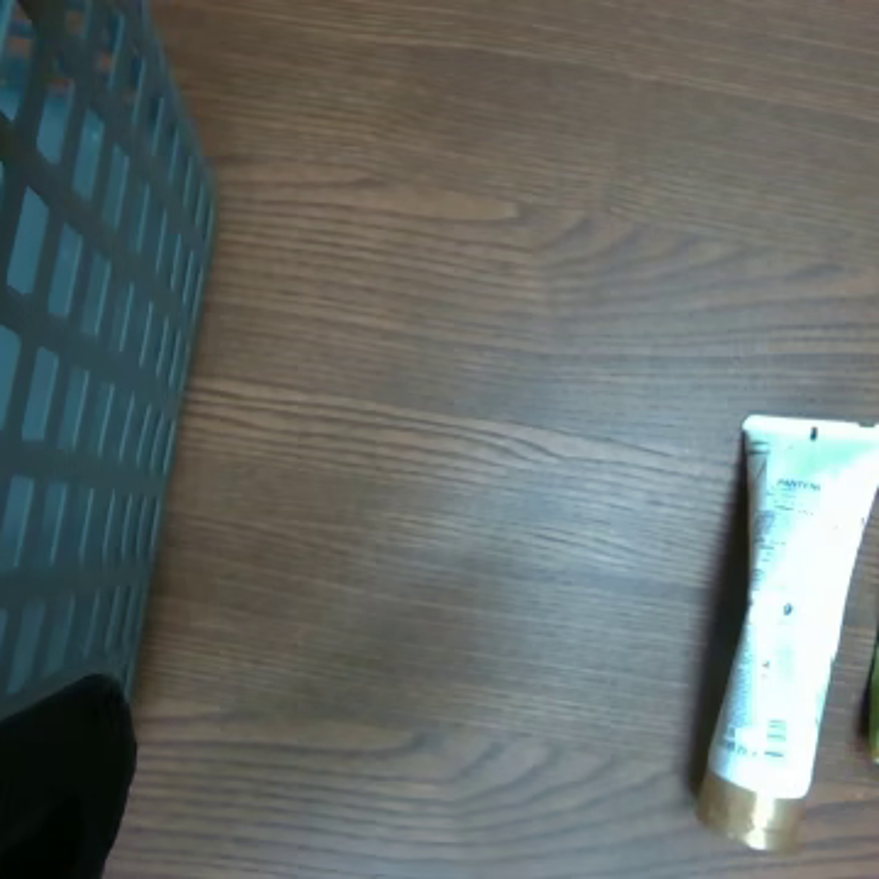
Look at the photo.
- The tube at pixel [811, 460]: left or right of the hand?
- right
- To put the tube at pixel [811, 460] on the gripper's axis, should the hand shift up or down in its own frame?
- down
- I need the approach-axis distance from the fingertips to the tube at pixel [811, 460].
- 28 centimetres
